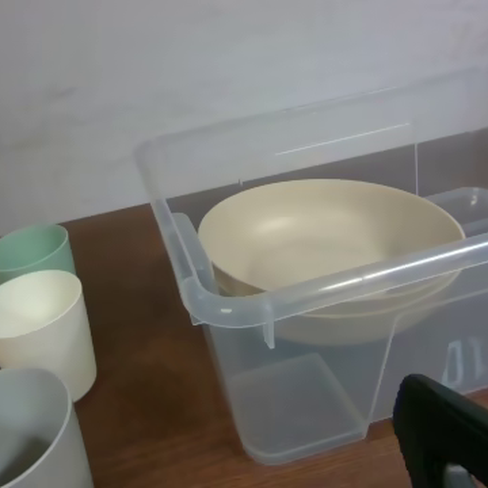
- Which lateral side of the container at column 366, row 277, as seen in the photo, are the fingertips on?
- left
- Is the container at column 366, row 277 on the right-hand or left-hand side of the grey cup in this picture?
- right
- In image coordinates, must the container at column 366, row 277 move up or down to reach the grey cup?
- down
